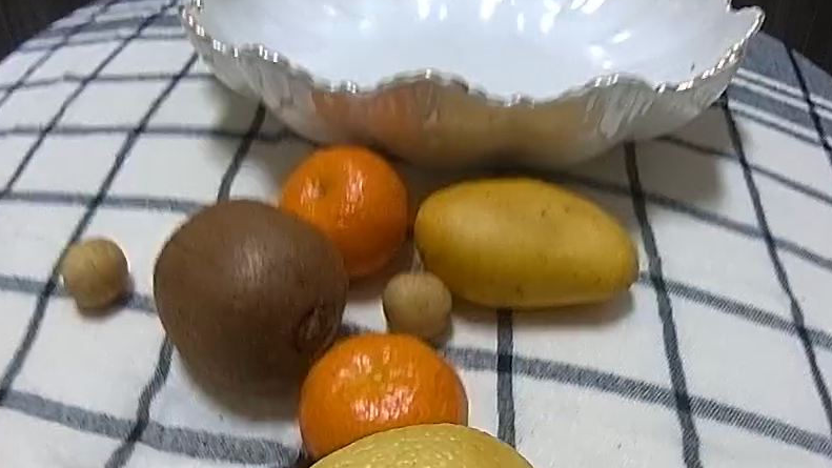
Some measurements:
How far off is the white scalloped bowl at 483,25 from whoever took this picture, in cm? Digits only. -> 35.7
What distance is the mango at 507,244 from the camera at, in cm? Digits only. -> 20.6
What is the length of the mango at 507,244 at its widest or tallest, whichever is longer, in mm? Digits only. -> 74
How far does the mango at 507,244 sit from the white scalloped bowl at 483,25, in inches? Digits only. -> 8.5
